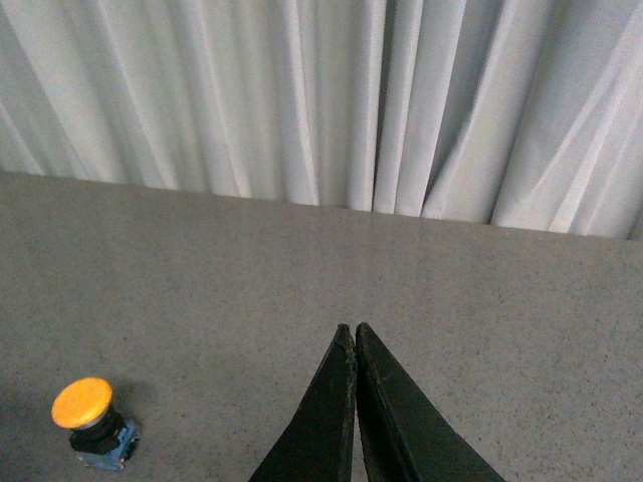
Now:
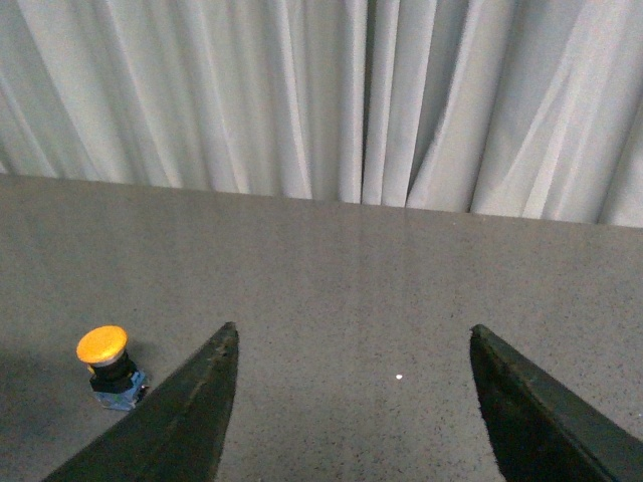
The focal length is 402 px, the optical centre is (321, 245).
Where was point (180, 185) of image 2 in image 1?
[176, 186]
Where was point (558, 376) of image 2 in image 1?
[603, 433]
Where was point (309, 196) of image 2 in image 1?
[316, 202]
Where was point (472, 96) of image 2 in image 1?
[501, 99]
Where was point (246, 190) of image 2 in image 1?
[248, 193]
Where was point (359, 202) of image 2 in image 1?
[370, 210]
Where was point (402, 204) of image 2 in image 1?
[417, 213]
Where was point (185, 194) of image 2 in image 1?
[181, 197]
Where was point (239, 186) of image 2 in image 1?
[240, 189]
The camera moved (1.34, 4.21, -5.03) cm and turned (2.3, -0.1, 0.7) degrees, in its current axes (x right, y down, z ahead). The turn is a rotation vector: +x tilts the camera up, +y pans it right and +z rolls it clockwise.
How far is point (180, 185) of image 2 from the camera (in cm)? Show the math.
In image 1: (176, 186)
Lens distortion: small
Without the rotation = (176, 186) rotated by (-2.3, 0.1, -0.7) degrees = (177, 204)
Shift in y = 204 − 185 = 19 px
Pixels from centre = 204 − 245 = -41 px
Depth = (focal length × move down − pixels from centre × move ahead) / shift = (402 × 4.21 − (-41) × (-5.03)) / 19 = (1692.42 − 206.23) / 19 = 1486.19 / 19 = 78.2 cm
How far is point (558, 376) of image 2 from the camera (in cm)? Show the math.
In image 1: (603, 433)
Lens distortion: small
Without the rotation = (603, 433) rotated by (-2.3, 0.1, -0.7) degrees = (612, 450)
Shift in y = 450 − 376 = 74 px
Pixels from centre = 450 − 245 = 205 px
Depth = (focal length × move down − pixels from centre × move ahead) / shift = (402 × 4.21 − 205 × (-5.03)) / 74 = (1692.42 − (-1031.15)) / 74 = 2723.57 / 74 = 36.8 cm
